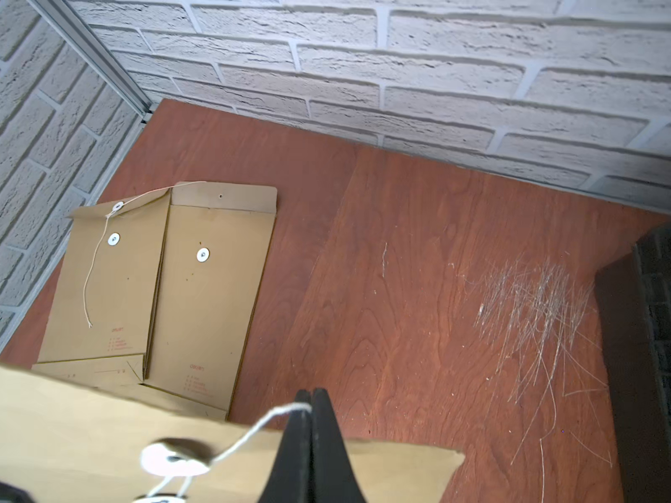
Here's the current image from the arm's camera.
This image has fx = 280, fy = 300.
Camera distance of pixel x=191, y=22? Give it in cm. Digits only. 42
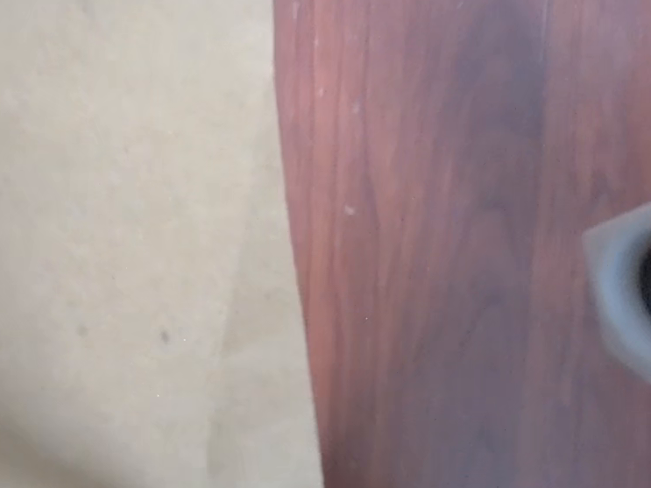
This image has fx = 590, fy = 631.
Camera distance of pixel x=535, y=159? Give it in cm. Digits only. 20
